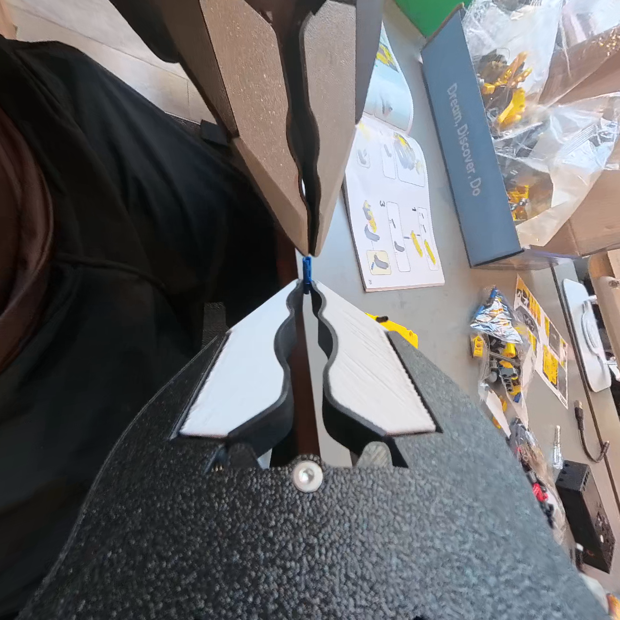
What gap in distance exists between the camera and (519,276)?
415 millimetres

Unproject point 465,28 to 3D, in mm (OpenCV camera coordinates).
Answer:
(199, -358, 332)

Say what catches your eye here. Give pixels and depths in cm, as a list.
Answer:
- small blue pin [307,268]: 14.6 cm
- dark blue box [470,161]: 32.3 cm

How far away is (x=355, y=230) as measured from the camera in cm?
22.7

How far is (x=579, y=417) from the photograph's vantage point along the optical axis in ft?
1.380

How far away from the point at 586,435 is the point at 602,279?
0.859 feet

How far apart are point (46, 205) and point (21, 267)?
5.1 centimetres

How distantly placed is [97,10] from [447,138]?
1186 millimetres

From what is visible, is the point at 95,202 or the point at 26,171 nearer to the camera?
the point at 26,171

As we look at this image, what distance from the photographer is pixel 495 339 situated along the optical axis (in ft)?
0.962

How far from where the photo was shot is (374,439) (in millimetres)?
65

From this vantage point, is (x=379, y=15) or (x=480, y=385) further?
(x=480, y=385)

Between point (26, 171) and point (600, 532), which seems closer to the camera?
point (26, 171)

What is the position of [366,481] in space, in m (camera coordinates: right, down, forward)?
(0.011, 0.034, 0.051)

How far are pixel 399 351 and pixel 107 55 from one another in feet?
4.090

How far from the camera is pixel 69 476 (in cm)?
16.2

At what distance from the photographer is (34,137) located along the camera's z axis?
0.187m

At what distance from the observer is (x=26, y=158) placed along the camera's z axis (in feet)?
0.589
